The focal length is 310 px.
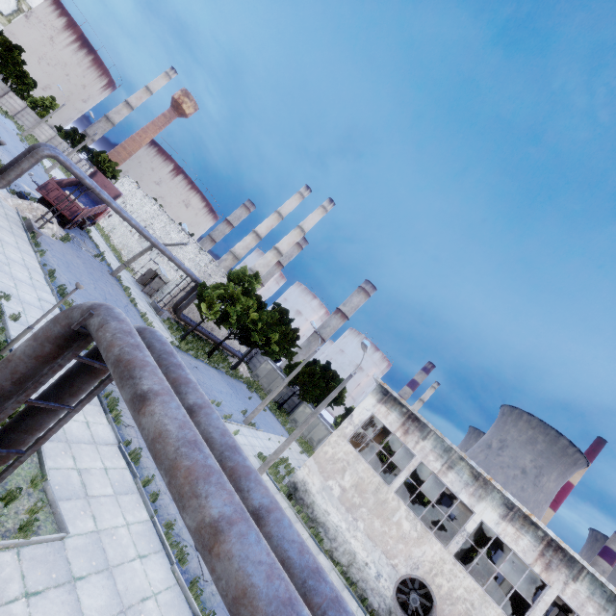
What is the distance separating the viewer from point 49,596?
6309 mm

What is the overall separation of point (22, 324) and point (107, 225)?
36.2 m

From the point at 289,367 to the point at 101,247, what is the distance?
2672cm

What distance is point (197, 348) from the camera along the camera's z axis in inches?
1235

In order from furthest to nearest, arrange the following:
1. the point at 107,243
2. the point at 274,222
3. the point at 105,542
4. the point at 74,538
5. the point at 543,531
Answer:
the point at 274,222 → the point at 107,243 → the point at 543,531 → the point at 105,542 → the point at 74,538

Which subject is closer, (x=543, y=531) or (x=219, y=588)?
(x=219, y=588)

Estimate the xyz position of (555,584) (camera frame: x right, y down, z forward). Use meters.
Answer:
(12.52, 13.98, 15.56)

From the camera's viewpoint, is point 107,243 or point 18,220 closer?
point 18,220

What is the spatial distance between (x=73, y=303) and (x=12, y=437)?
14.5 meters

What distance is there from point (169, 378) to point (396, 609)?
19.6m

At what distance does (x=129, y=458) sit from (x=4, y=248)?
45.4ft

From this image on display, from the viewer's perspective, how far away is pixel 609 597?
14898 millimetres

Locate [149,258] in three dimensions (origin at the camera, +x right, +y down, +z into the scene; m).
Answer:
(-19.05, -5.96, 37.06)

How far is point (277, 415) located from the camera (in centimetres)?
3794

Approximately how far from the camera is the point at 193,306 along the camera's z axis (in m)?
36.5

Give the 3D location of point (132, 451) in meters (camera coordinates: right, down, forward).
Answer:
(-6.50, 5.33, 11.40)

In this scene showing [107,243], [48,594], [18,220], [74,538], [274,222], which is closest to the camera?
[48,594]

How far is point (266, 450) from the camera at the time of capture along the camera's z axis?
973 inches

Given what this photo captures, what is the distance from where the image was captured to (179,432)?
12.4 feet

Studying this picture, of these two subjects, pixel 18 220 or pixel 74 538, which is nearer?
pixel 74 538

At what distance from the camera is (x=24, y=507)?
7.23 meters

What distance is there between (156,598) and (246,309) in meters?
26.3

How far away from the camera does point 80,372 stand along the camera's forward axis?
5980 mm
